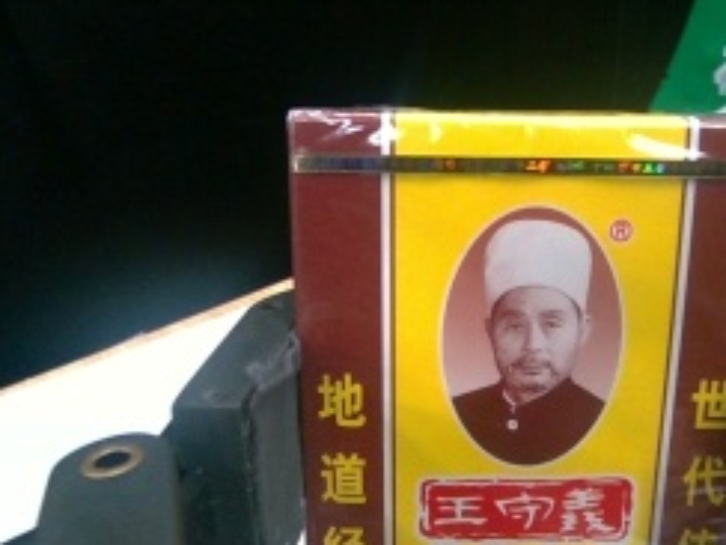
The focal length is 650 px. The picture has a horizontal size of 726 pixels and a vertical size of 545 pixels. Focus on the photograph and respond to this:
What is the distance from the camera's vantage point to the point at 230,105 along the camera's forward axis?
3.784 feet

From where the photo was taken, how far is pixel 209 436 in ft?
0.229

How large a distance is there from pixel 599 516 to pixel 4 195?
1.154 m

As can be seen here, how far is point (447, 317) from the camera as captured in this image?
80mm

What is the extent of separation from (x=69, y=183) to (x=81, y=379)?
0.823m

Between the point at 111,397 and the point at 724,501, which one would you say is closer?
the point at 724,501

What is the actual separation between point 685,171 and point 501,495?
48 mm

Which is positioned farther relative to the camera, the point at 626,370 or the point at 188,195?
the point at 188,195

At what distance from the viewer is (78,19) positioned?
101.0 cm

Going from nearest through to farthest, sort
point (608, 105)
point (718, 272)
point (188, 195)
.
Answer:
point (718, 272) < point (188, 195) < point (608, 105)

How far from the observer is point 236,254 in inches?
51.28

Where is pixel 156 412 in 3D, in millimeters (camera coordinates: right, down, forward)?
(-102, 70, 340)

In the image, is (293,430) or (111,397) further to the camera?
(111,397)

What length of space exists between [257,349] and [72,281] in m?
1.207

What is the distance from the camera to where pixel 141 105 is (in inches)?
43.12

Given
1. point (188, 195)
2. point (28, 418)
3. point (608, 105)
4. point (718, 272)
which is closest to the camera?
point (718, 272)

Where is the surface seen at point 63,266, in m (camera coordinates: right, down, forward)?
(-0.495, -0.008, 1.169)

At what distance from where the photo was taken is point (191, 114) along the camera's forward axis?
1.135 meters

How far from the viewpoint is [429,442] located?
0.084m

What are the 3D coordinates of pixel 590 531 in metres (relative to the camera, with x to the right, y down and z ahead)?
(0.031, 0.035, 0.083)

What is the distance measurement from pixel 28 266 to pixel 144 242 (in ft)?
0.587

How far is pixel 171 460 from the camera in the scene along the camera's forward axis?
0.223 feet

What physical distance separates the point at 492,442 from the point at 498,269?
0.91 inches
